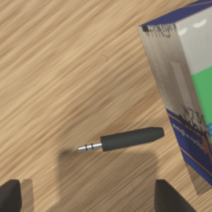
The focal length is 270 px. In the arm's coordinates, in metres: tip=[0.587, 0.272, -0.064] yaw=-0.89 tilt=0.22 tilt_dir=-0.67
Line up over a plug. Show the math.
Plug: at (125, 139)
Going straight down, the gripper lands at: (81, 166)
Offset right in the picture: about 0.025 m
Offset up in the picture: about 0.018 m
Picture right, in the arm's axes = (cos(yaw), sin(yaw)) = (cos(-0.89), sin(-0.89)) = (0.629, -0.777)
Picture up, in the arm's axes = (-sin(yaw), cos(yaw)) = (0.777, 0.629)
Move = offset right * picture right + offset up * picture up = 0.025 * (0.629, -0.777) + 0.018 * (0.777, 0.629) = (0.030, -0.008) m
Goal = tip + move = (0.587, 0.272) + (0.030, -0.008) = (0.617, 0.264) m
Length of the move = sqrt(0.030^2 + (-0.008)^2) = 0.031 m
Lined up to begin with (within 0.02 m)? 0.031 >= 0.02, so no
